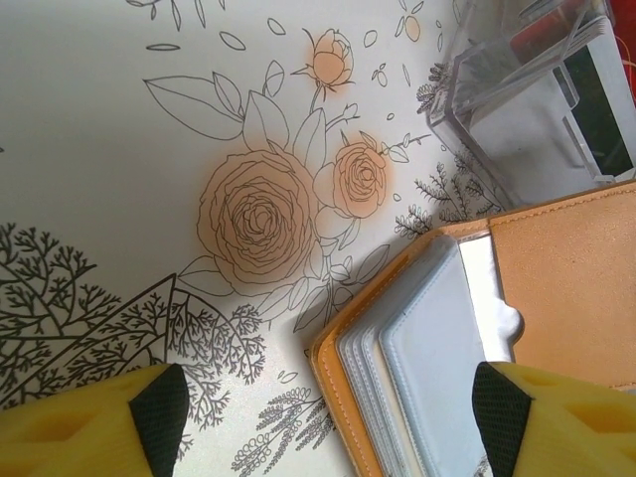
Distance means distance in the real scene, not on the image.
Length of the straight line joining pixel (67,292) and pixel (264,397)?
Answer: 61 millimetres
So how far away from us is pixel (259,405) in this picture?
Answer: 114 millimetres
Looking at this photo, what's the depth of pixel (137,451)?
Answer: 71 millimetres
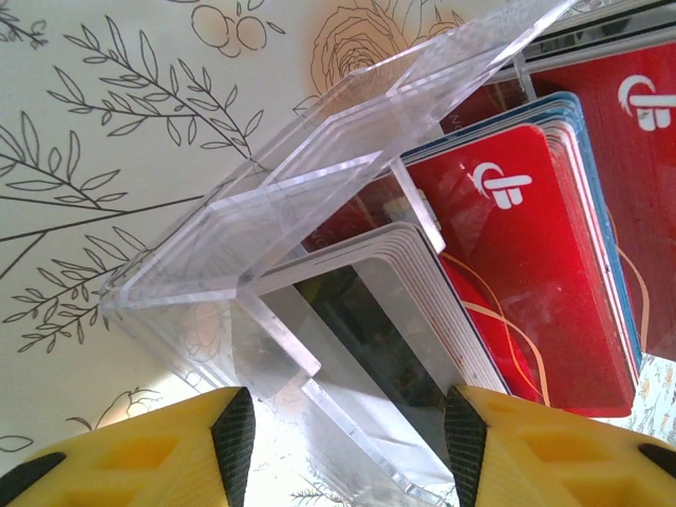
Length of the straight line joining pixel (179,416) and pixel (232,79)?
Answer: 79 millimetres
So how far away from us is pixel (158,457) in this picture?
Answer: 70 millimetres
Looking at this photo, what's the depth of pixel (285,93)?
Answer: 112 millimetres
